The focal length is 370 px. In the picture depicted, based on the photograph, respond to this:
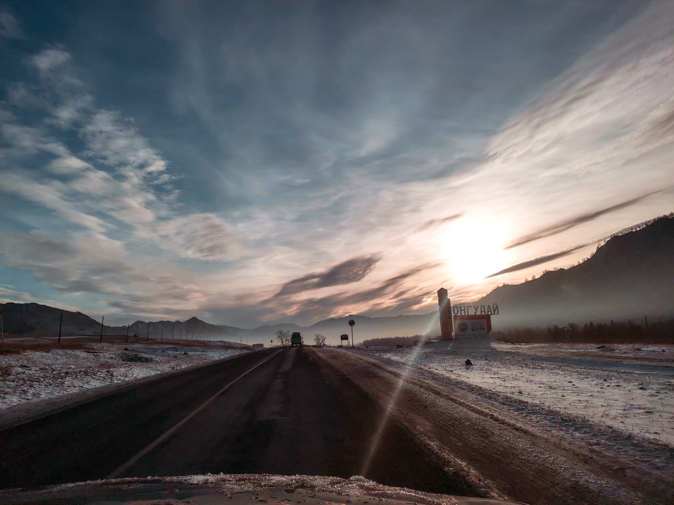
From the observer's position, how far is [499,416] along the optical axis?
25.4 feet

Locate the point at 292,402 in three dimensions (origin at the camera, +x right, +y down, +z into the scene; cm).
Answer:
(-125, 420, 1023)

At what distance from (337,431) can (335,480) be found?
109 inches

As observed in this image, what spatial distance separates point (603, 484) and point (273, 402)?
7836 millimetres

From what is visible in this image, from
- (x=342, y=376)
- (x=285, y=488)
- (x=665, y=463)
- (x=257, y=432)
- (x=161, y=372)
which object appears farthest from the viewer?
(x=161, y=372)

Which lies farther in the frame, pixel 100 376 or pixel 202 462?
pixel 100 376

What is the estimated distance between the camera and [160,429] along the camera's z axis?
7.52m

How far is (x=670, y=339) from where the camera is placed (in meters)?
30.2

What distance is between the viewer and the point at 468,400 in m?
9.60

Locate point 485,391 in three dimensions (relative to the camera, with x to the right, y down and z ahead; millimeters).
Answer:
(4483, 4175, 10992)

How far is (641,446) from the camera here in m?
5.57

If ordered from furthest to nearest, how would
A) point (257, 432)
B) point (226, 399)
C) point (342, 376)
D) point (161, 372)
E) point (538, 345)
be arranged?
point (538, 345) → point (161, 372) → point (342, 376) → point (226, 399) → point (257, 432)

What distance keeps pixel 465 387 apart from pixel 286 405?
585cm

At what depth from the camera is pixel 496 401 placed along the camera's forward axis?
30.9 ft

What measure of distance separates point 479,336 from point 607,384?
38282mm

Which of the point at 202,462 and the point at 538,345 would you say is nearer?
the point at 202,462

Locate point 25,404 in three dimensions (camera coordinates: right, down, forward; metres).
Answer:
(-9.62, 4.72, 11.29)

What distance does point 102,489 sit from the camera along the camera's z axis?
388cm

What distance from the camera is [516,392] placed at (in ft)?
35.4

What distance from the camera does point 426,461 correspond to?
512cm

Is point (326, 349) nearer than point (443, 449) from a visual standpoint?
No

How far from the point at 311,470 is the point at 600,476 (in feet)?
12.0

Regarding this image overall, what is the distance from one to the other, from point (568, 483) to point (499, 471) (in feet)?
2.52
